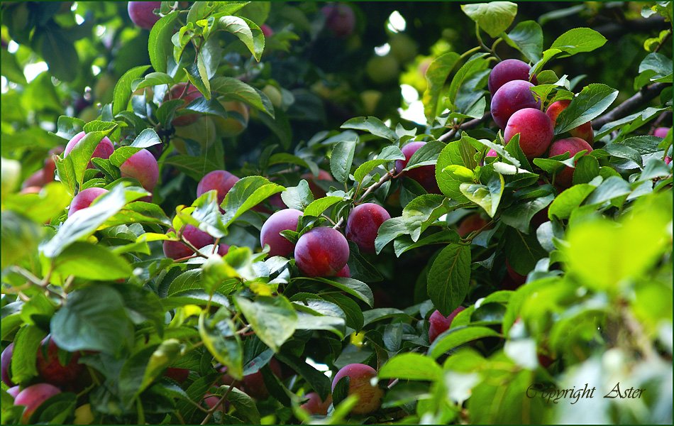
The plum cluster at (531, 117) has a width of 8.4 centimeters.
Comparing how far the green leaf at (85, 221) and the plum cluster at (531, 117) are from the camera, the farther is the plum cluster.
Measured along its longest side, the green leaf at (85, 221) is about 6.6 centimeters.
